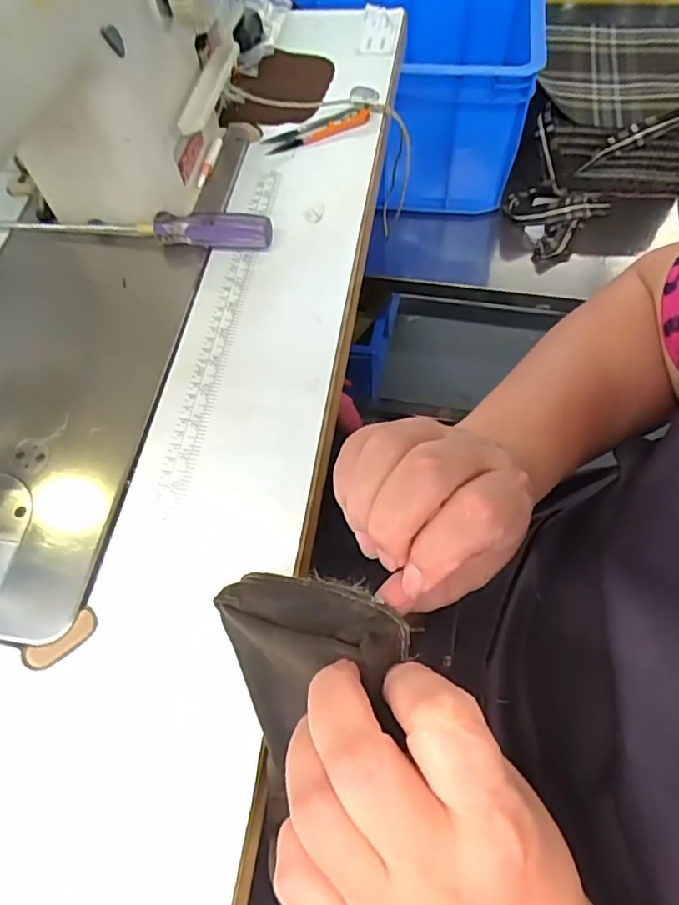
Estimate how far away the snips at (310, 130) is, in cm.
51.8
